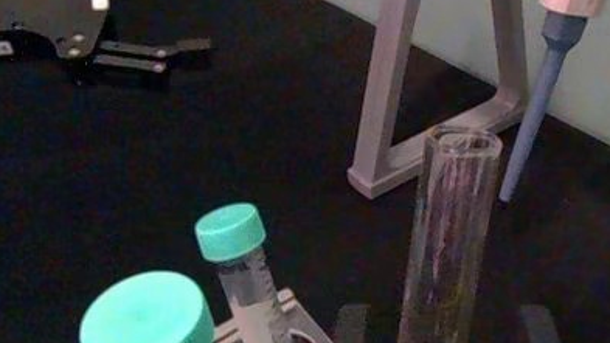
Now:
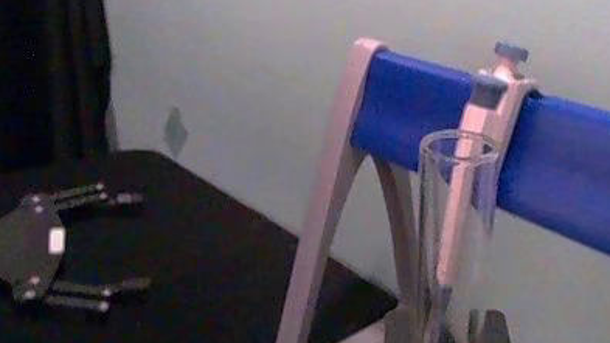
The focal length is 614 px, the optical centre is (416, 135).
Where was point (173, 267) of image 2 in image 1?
[246, 58]
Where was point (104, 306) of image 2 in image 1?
[159, 67]
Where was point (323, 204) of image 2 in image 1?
out of view
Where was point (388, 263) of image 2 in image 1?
[482, 47]
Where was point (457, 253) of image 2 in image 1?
moved
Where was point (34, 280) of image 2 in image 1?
[78, 37]
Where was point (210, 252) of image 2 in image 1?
[284, 43]
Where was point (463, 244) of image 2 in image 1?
moved
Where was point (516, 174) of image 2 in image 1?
out of view
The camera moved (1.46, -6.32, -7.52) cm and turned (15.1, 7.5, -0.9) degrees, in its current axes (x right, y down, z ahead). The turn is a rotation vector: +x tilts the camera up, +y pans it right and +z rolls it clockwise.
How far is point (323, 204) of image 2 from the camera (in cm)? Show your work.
Match in image 1: out of view, so can't triangulate
Estimated depth ≈ 42.9 cm
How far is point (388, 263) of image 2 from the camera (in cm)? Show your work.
Match in image 1: (482, 47)
Lens distortion: small
Without the rotation = (482, 47) rotated by (-15.1, -7.5, 0.9) degrees = (401, 210)
Disparity in y = 210 - 263 = -53 px
Pixels from centre = 210 - 135 = 75 px
Depth = (focal length × move down - pixels from centre × move ahead) / disparity = (614 × (-6.32) - 75 × (-7.52)) / (-53) = (-3880.48 - (-564)) / (-53) = -3316.48 / (-53) = 62.6 cm
